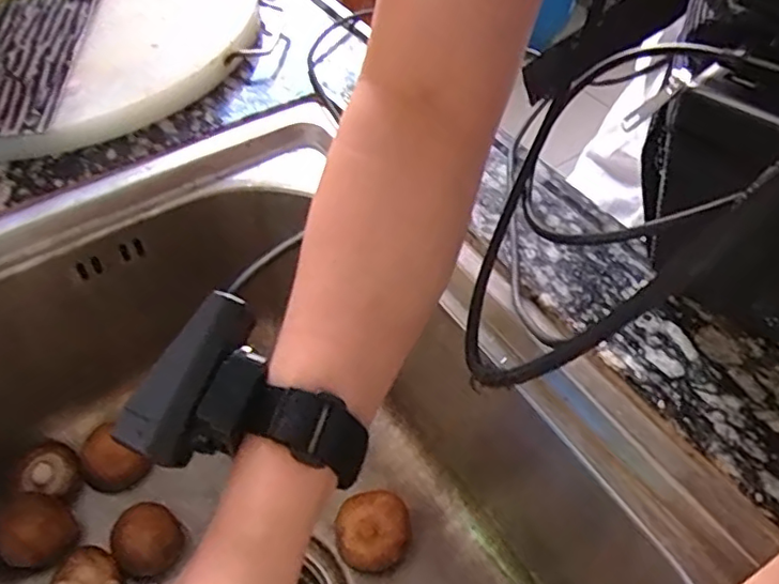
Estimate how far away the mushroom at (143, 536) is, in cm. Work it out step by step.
Endpoints: (147, 501), (147, 581)
True size ≈ 5.6 cm
Size in pixels = 581 - 501 = 80 px
Focal length ≈ 620 px
Depth = focal length · true size / size in pixels = 620 · 5.6 / 80 = 43.4 cm
